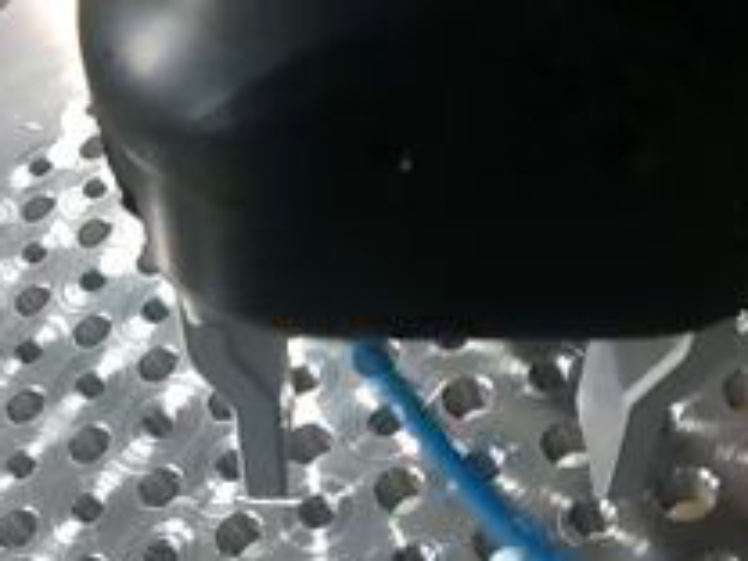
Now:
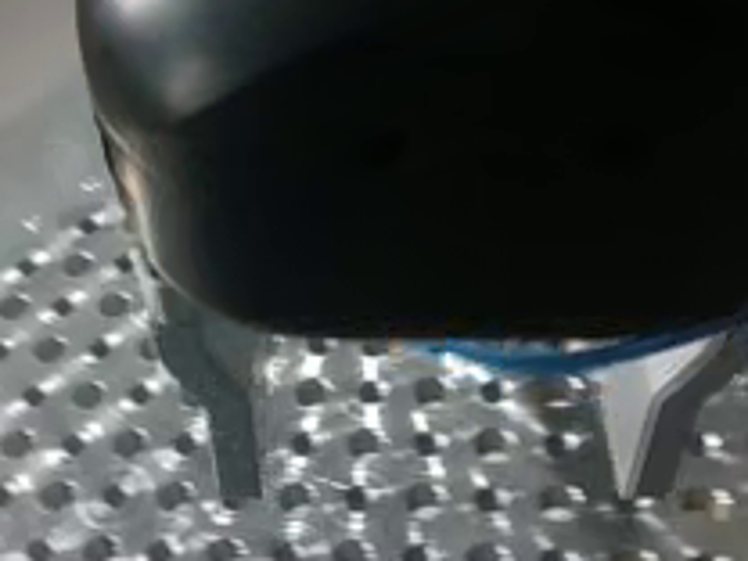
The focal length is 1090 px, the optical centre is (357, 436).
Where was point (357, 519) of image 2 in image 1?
[324, 537]
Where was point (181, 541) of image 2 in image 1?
out of view
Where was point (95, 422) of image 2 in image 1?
out of view
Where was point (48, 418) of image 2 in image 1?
out of view
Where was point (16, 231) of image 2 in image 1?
out of view
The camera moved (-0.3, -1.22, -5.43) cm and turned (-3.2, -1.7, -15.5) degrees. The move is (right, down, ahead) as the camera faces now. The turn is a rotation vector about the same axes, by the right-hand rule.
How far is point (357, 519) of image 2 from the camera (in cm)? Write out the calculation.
Same point in image 1: (324, 537)
Lens distortion: small
With the camera's turn undone = (324, 537) rotated by (3.2, 1.7, 15.5) degrees = (339, 468)
Disparity in y = 468 - 519 = -51 px
Pixels from centre = 468 - 436 = 32 px
Depth = (focal length × move down - pixels from centre × move ahead) / disparity = (1090 × (-1.22) - 32 × (-5.43)) / (-51) = (-1329.8 - (-173.76)) / (-51) = -1156.04 / (-51) = 22.7 cm
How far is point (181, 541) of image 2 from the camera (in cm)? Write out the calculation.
Same point in image 1: out of view, so can't triangulate
Depth ≈ 23.8 cm
